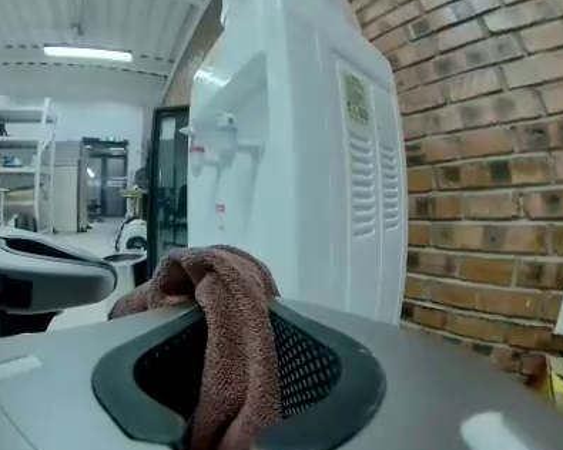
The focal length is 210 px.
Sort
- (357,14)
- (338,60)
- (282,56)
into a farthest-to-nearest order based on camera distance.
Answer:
(357,14)
(338,60)
(282,56)

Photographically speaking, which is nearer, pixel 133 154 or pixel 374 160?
pixel 374 160

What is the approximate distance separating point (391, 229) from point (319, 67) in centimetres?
23.6

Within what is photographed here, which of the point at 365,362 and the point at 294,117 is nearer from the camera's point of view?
the point at 365,362

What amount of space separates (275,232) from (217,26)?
71.71 inches

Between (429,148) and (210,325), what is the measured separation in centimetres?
53.8

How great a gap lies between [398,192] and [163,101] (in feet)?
13.14

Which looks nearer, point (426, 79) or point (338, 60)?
point (338, 60)

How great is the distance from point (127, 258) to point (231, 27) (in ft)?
3.55

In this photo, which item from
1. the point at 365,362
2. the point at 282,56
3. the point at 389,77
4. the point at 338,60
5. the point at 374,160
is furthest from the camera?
the point at 389,77

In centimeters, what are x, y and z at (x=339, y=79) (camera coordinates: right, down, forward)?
(7.3, -16.3, 21.3)

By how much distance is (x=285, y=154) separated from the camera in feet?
0.57

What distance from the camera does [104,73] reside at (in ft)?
7.34

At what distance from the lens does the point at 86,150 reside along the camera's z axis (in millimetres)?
2744

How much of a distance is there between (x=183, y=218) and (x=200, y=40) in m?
1.78

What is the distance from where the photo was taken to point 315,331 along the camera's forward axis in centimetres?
8.0

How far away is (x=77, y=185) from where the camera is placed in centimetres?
277.9

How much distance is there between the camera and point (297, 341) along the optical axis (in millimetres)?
83

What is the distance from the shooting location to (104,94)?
2.39m

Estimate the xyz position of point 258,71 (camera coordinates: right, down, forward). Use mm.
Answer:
(-20, -171, 204)

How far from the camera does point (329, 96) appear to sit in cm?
20.1

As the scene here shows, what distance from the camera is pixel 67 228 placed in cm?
277.7

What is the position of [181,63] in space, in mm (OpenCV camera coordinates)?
(-1156, -1958, 1969)
